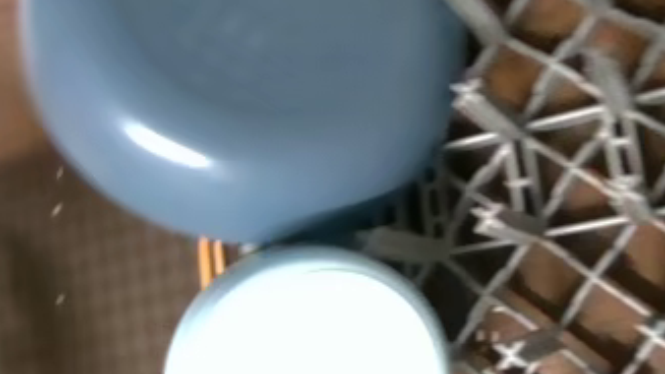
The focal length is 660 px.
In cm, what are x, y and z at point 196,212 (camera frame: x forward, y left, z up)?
(27.6, 5.3, -1.1)

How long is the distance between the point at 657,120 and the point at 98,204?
368mm

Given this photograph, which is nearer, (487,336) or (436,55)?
(436,55)

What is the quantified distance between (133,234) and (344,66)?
0.25m

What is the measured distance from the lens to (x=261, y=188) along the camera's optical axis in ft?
0.88

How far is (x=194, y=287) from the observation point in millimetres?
433

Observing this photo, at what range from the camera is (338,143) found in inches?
10.68

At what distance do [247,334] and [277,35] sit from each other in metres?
0.12

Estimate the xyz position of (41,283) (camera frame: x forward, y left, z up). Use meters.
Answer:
(0.504, 0.206, -0.071)

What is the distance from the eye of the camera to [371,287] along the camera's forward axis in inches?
9.95

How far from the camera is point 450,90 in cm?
30.2

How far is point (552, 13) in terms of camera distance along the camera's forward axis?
1.108 feet

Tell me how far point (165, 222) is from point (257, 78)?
0.07m

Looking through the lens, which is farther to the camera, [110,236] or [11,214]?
[11,214]

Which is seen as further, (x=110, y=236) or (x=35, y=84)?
(x=110, y=236)

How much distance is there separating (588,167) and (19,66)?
0.45m

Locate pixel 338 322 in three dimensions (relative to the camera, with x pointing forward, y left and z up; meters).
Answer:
(0.248, -0.003, -0.051)

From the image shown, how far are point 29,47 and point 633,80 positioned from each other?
0.26 metres

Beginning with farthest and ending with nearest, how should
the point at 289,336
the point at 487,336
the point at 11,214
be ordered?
the point at 11,214
the point at 487,336
the point at 289,336

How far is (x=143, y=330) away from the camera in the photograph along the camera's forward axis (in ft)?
1.48

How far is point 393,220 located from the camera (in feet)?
1.18

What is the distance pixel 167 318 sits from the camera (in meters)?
0.44

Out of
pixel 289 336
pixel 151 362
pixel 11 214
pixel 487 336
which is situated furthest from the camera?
pixel 11 214
